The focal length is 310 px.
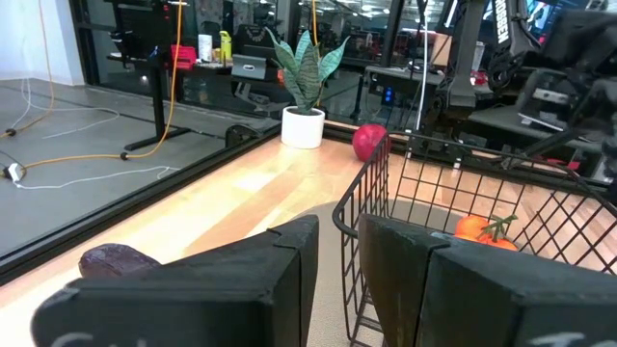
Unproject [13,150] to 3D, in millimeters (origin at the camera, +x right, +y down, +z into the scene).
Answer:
(-2355, -197, 2446)

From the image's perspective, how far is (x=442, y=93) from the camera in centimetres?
66.5

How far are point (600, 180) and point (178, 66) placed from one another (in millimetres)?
2286

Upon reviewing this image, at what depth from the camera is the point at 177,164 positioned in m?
2.560

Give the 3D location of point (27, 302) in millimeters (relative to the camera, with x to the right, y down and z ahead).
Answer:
(-241, 107, 262)

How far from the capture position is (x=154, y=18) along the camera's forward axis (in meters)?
2.046

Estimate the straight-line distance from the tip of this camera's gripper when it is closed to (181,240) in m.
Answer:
0.301

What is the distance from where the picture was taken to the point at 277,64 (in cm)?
201.7

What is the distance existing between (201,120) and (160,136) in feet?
2.736

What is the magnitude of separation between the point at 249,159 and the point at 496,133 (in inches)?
29.18

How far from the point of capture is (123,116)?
3547 millimetres

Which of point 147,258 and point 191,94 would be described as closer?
point 147,258

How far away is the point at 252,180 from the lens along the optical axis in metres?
0.522

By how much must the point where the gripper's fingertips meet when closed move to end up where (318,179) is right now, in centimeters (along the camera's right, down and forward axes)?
(0.3, -1.2, 44.7)

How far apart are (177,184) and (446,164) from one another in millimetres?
569

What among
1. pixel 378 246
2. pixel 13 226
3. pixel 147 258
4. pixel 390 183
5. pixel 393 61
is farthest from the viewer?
pixel 13 226

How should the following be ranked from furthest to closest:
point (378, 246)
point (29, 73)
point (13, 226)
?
point (29, 73) → point (13, 226) → point (378, 246)

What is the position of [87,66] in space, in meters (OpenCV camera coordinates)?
(-2.823, -1.382, 3.887)

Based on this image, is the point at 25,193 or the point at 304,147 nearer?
the point at 304,147

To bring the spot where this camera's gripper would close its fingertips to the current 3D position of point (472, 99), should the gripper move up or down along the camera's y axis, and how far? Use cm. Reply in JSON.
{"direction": "up", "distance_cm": 17.5}

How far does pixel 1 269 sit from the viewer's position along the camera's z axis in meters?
0.278

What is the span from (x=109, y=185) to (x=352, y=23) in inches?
102.36

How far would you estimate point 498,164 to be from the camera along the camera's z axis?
0.677 metres

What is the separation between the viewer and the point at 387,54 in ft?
3.957

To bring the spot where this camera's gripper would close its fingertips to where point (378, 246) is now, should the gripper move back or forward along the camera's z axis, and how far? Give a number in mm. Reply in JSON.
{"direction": "back", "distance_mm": 25}

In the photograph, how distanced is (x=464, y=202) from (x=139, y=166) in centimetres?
250.9

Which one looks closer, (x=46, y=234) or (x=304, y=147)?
(x=46, y=234)
